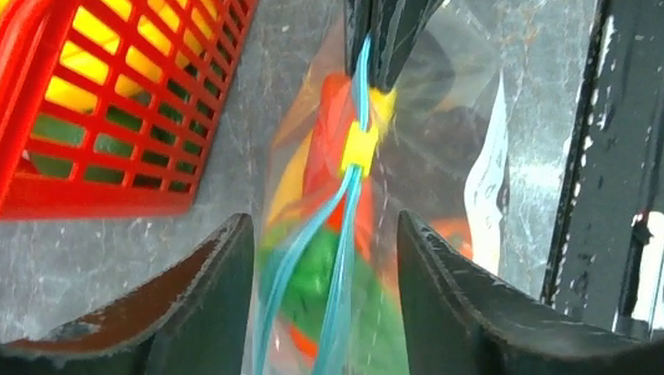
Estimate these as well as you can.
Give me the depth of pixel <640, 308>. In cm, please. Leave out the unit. 34.5
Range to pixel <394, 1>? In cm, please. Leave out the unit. 14.6
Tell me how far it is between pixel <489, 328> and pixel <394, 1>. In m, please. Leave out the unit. 0.102
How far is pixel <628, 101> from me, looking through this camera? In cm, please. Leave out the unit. 36.6
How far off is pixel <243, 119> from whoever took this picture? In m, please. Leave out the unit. 0.414
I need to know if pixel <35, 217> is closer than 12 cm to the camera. no
